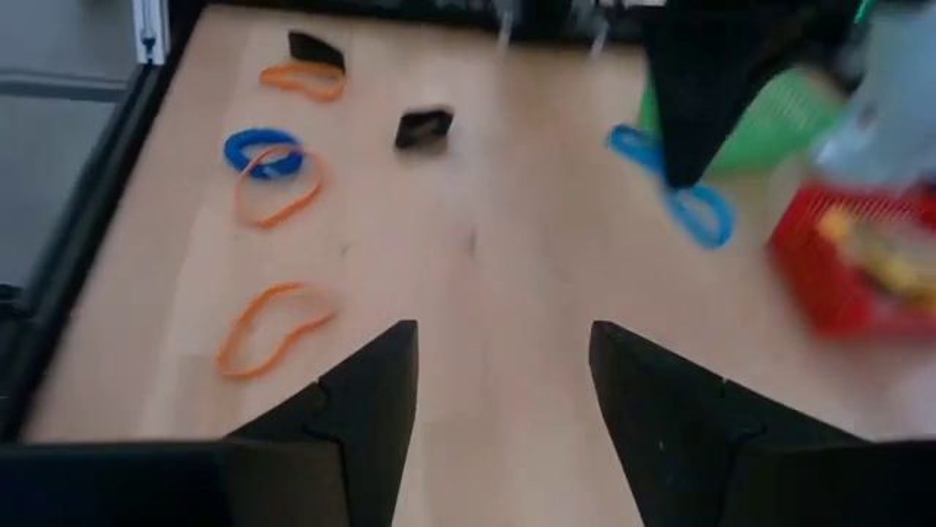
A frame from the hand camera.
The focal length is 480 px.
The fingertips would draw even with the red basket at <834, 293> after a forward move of 0.196 m.
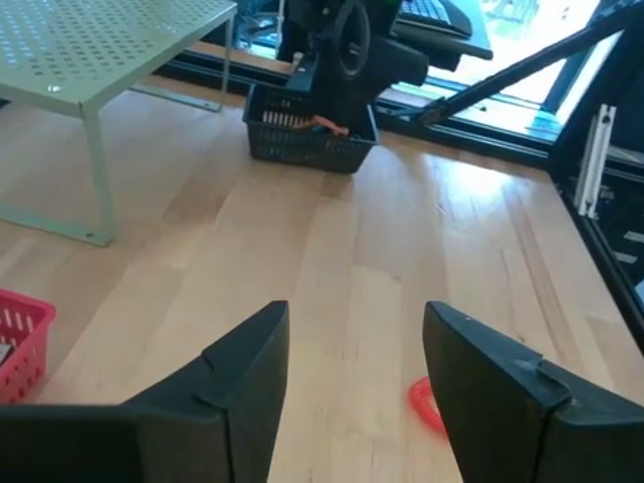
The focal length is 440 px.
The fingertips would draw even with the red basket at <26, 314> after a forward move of 0.128 m.
